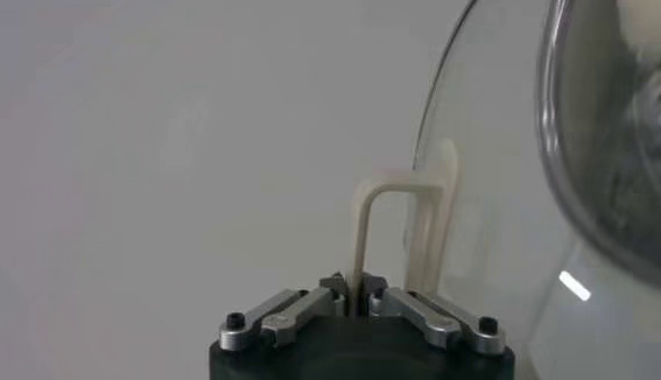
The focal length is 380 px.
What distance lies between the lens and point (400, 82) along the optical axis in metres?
0.470

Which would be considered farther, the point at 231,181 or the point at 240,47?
the point at 231,181

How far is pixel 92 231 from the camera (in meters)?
0.557

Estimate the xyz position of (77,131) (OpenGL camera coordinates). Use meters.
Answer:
(-0.339, 0.079, -0.515)

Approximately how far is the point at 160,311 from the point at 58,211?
0.207 m

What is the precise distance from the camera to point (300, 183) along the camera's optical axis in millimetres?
538

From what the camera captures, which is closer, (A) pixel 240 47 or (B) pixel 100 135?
(A) pixel 240 47

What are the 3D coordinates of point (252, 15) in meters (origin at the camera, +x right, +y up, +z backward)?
(-0.090, 0.202, -0.442)

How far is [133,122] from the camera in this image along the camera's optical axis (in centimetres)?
50.9

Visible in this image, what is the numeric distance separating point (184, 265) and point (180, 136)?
0.193 m

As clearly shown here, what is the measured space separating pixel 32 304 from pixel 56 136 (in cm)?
28.0

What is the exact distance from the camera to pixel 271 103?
19.28 inches

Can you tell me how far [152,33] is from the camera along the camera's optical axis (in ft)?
1.501

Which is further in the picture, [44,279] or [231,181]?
[44,279]

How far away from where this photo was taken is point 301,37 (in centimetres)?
45.1

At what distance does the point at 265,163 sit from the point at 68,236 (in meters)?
0.312

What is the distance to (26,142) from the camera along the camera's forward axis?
516 millimetres

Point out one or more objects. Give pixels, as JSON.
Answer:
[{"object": "handle", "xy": [394, 217]}]
